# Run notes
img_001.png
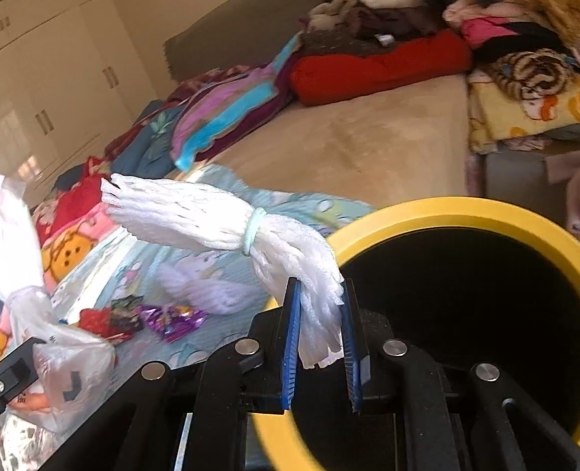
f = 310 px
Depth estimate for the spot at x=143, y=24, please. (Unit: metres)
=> 2.153
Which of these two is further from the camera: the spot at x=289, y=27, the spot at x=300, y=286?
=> spot at x=289, y=27
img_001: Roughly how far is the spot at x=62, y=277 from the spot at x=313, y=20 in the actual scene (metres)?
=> 1.034
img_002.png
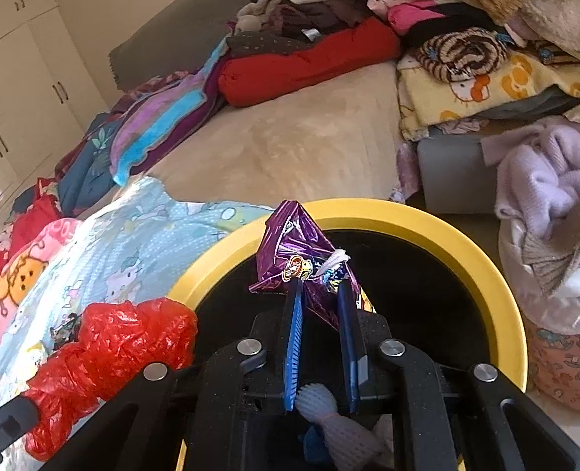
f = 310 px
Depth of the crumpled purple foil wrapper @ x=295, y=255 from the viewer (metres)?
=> 0.140
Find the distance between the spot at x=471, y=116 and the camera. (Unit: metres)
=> 0.586
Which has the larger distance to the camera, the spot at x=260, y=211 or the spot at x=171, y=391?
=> spot at x=260, y=211
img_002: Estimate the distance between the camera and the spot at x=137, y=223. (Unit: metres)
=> 0.503
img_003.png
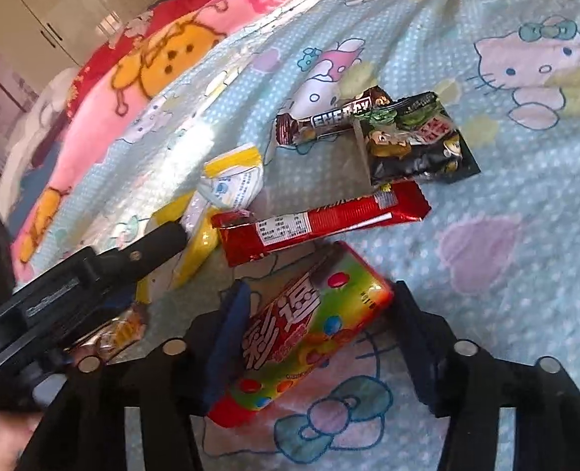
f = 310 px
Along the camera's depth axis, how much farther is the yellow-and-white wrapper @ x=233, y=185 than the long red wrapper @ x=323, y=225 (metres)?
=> 0.042
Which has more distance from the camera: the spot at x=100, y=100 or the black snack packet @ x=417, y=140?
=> spot at x=100, y=100
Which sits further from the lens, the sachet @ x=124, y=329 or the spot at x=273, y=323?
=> sachet @ x=124, y=329
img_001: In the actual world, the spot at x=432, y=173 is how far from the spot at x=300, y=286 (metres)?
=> 0.473
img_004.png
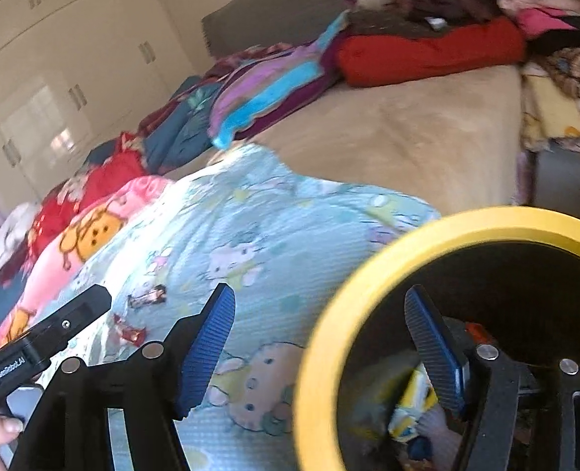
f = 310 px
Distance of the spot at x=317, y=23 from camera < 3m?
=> yes
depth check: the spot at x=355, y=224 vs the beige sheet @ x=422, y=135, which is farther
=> beige sheet @ x=422, y=135
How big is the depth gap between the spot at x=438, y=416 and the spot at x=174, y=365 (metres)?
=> 0.215
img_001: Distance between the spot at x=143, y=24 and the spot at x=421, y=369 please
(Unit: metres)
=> 3.263
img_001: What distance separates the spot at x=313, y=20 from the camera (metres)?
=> 0.793
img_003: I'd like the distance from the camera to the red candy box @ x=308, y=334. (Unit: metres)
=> 0.104
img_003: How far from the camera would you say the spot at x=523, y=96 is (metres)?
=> 0.122
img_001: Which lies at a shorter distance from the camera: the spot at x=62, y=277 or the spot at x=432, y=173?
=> spot at x=432, y=173
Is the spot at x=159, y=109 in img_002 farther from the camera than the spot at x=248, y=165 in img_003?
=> yes
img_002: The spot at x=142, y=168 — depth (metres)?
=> 0.770
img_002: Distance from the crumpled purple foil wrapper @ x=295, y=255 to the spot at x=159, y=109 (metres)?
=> 0.852
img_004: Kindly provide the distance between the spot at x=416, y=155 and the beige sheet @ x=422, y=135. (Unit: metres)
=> 0.058
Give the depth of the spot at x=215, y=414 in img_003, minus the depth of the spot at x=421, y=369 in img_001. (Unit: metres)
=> 0.040
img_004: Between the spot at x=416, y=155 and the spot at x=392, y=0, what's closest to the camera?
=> spot at x=416, y=155
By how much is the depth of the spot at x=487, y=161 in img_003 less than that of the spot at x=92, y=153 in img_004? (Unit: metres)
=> 1.401
